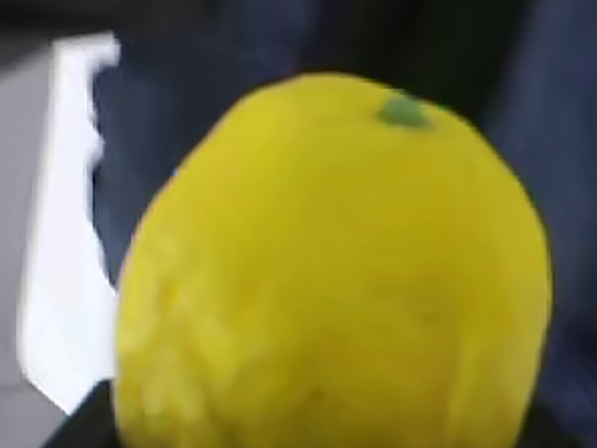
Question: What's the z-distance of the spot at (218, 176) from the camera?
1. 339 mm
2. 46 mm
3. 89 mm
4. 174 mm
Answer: 3.

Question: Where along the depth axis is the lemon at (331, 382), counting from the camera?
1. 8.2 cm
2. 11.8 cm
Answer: 1.

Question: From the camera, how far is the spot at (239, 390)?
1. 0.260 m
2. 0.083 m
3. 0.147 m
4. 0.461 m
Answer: 2.

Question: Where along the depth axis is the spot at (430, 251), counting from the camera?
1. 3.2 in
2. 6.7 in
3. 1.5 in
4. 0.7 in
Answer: 1.

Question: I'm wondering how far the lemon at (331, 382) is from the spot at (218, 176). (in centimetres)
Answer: 2.1 cm.

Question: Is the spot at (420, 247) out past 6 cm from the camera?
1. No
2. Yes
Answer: 2.

